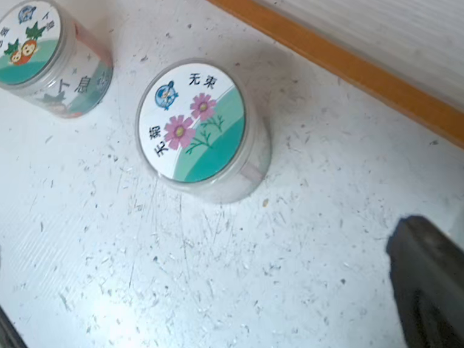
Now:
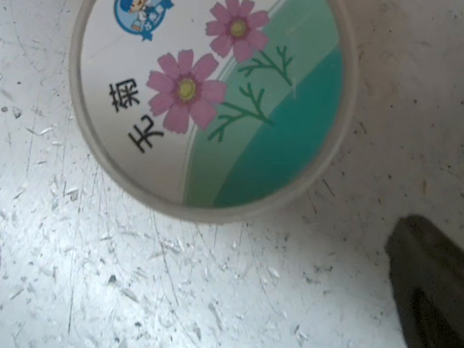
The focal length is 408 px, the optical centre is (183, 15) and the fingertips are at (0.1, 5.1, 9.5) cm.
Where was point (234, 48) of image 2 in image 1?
[200, 115]
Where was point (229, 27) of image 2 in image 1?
[199, 106]
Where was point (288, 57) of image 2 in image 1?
[221, 120]
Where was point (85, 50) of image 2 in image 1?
[141, 113]
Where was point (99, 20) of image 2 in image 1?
[148, 101]
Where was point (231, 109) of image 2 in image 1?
[196, 141]
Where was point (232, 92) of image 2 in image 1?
[197, 133]
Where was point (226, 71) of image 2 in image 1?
[196, 124]
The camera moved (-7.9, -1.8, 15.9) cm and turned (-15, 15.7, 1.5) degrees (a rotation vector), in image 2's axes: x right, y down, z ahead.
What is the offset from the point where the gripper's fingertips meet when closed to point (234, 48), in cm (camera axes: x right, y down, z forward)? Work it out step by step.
Same point in image 1: (200, 115)
Lens distortion: small
With the camera's turn undone = (200, 115) rotated by (15, -15.7, -1.5) degrees = (88, 8)
Shift in x = 88 − 234 = -146 px
Pixels from centre = 88 − 183 = -95 px
Depth = (focal length × move right − pixels from centre × move ahead) / shift = (408 × (-7.9) − (-95) × 15.9) / (-146) = (-3223.2 − (-1510.5)) / (-146) = -1712.7 / (-146) = 11.7 cm
Right of the camera = (x − centre x) × depth / focal length = (234 − 183) × 11.7 / 408 = 1.5 cm
Down from the camera = (y − centre y) × depth / focal length = (48 − 15) × 11.7 / 408 = 0.9 cm
Offset = (right, down, depth) − fingertips = (1.5, 0.9, 11.7) − (0.1, 5.1, 9.5) = (1.4, -4.2, 2.2) cm
Would closing now pinch that exact spot? no
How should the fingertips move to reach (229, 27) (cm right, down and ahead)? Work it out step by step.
Same point in image 1: (199, 106)
Lens distortion: small
With the camera's turn undone = (199, 106) rotated by (15, -15.7, -1.5) degrees = (87, -1)
Shift in x = 87 − 229 = -142 px
Pixels from centre = 87 − 183 = -96 px
Depth = (focal length × move right − pixels from centre × move ahead) / shift = (408 × (-7.9) − (-96) × 15.9) / (-142) = (-3223.2 − (-1526.4)) / (-142) = -1696.8 / (-142) = 11.9 cm
Right of the camera = (x − centre x) × depth / focal length = (229 − 183) × 11.9 / 408 = 1.3 cm
Down from the camera = (y − centre y) × depth / focal length = (27 − 15) × 11.9 / 408 = 0.4 cm
Offset = (right, down, depth) − fingertips = (1.3, 0.4, 11.9) − (0.1, 5.1, 9.5) = (1.2, -4.7, 2.4) cm
Would closing now pinch that exact spot? no
